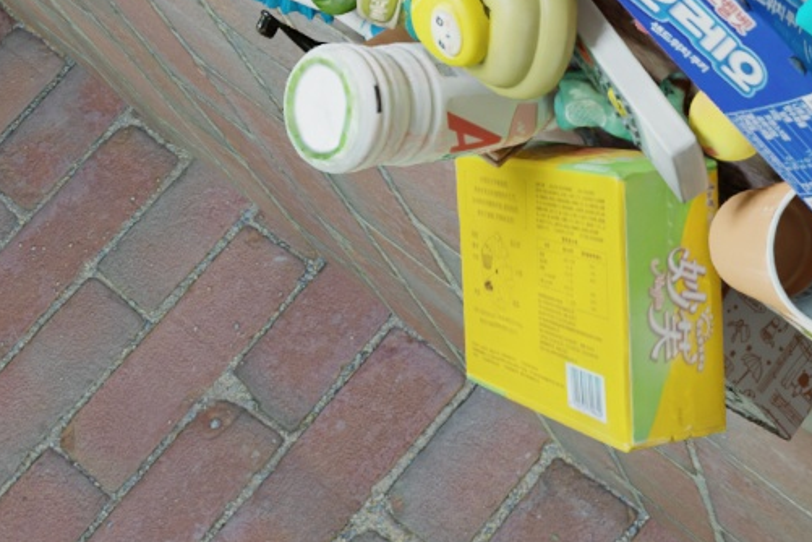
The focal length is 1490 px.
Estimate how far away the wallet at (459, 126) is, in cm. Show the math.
Edge pixels: (364, 42), (519, 149)
True span ≈ 11.7 cm
Span in pixels = √((519 − 364)² + (149 − 42)²) = 188 px
Depth = focal length × true span / span in pixels = 1490 × 11.7 / 188 = 92.7 cm
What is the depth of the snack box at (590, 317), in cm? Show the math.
Edge pixels: (600, 147), (600, 443)
True span ≈ 17.9 cm
Span in pixels = 443 − 147 = 296 px
Depth = focal length × true span / span in pixels = 1490 × 17.9 / 296 = 90.1 cm
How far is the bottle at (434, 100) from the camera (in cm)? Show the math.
Edge pixels: (285, 128), (546, 97)
True span ≈ 14.7 cm
Span in pixels = √((546 − 285)² + (128 − 97)²) = 263 px
Depth = focal length × true span / span in pixels = 1490 × 14.7 / 263 = 83.3 cm
